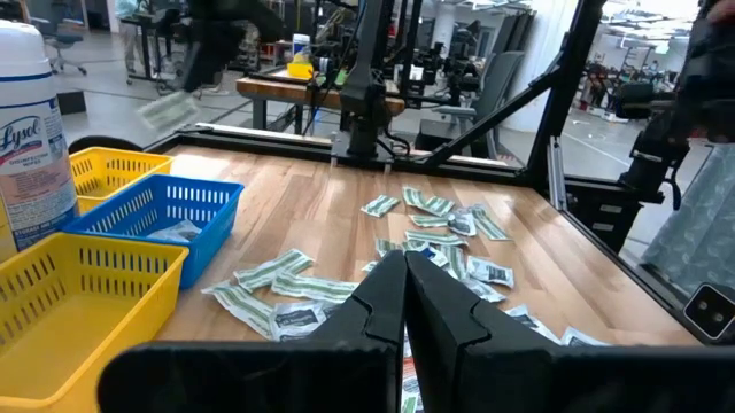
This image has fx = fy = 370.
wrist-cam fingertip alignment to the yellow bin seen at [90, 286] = left: 25.4 cm, down: 11.6 cm
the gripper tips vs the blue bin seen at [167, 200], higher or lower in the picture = lower
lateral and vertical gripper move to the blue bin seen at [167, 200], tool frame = left: 25.9 cm, down: 8.7 cm
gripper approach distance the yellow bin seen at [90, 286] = 18.1 cm
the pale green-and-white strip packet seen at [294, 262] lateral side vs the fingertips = left
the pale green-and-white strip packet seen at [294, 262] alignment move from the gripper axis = left: 9.5 cm, down: 14.1 cm
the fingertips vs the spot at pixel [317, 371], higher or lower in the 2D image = higher
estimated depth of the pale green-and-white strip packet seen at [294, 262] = 41.6 cm
